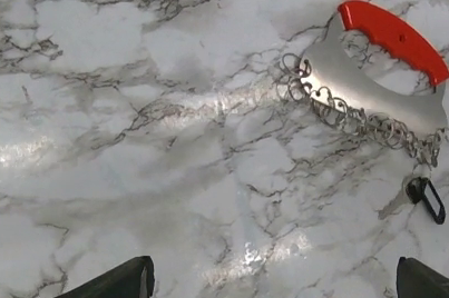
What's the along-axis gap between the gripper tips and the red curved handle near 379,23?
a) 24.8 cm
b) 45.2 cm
a)
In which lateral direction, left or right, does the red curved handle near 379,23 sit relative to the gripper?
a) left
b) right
b)
